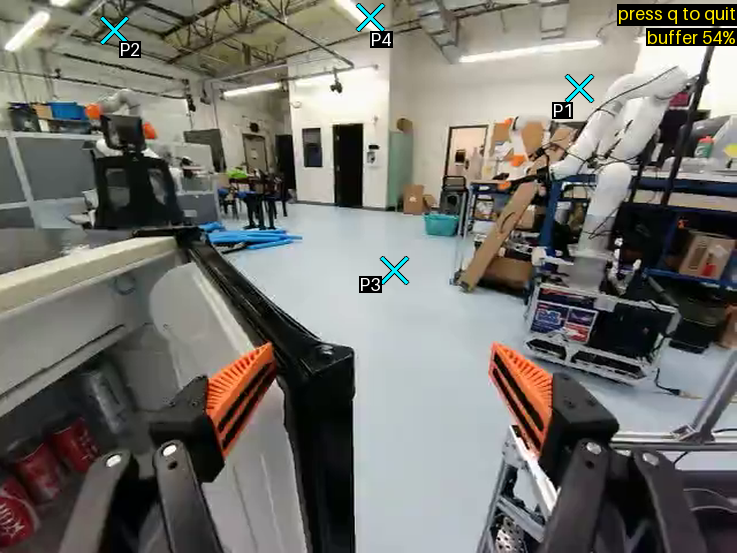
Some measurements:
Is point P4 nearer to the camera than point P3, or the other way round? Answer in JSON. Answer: {"estimate": "point P3"}
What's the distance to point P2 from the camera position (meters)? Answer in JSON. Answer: {"estimate_m": 5.42}
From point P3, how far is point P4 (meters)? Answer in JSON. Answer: {"estimate_m": 4.80}
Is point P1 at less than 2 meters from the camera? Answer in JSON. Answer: {"estimate": false}
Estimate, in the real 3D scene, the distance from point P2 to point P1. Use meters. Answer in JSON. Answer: {"estimate_m": 9.65}
